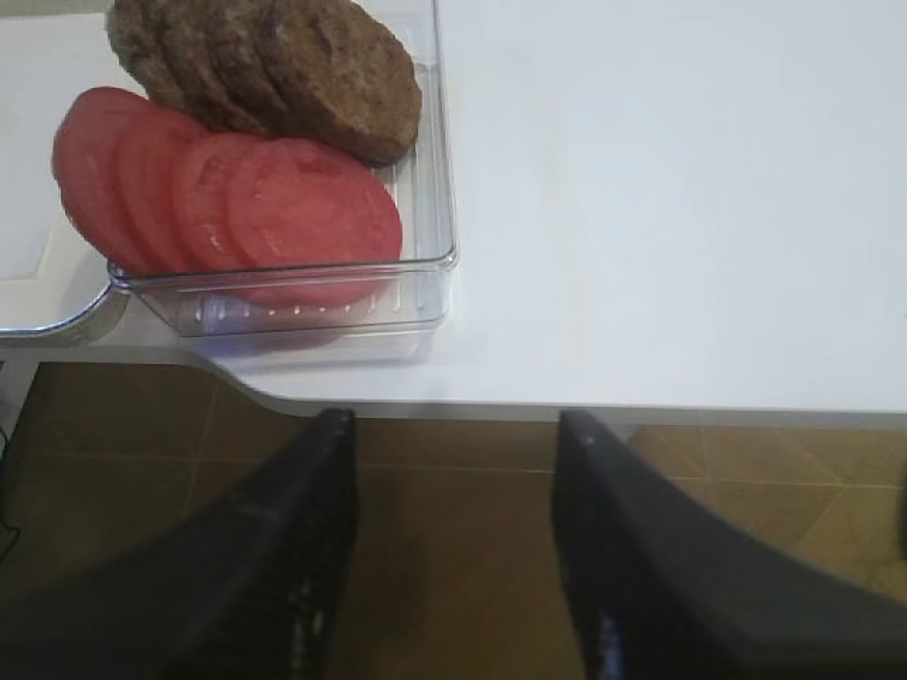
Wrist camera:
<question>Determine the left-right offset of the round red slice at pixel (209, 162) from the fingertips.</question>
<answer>Left by 10.3cm.</answer>
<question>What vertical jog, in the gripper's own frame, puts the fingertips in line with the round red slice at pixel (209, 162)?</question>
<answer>Up by 2.2cm.</answer>
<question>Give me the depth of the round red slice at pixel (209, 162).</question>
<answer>29.3cm.</answer>
